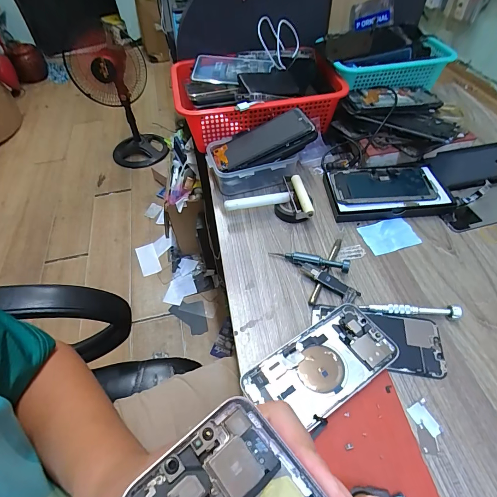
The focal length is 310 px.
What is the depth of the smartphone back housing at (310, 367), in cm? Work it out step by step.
Opposite edges: (256, 403), (365, 315)
Real size parallel to the image plane ≈ 13.5 cm
Size in pixels = √((365 - 256)² + (403 - 315)²) = 140 px
Depth = focal length · real size / size in pixels = 310 · 13.5 / 140 = 29.9 cm
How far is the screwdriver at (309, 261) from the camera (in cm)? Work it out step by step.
Opposite edges: (268, 253), (350, 266)
Real size parallel to the image plane ≈ 10.9 cm
Size in pixels = √((350 - 268)² + (266 - 253)²) = 83 px
Depth = focal length · real size / size in pixels = 310 · 10.9 / 83 = 40.7 cm
